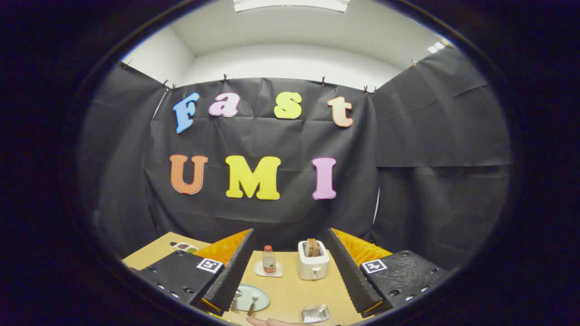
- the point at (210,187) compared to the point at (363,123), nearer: the point at (210,187)
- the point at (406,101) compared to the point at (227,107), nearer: the point at (406,101)
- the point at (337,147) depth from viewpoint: 962 mm
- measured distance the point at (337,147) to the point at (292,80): 770 mm
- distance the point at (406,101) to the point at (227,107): 1295 mm
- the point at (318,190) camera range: 915 mm
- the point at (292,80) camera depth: 1049 mm
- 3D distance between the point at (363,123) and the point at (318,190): 685 mm
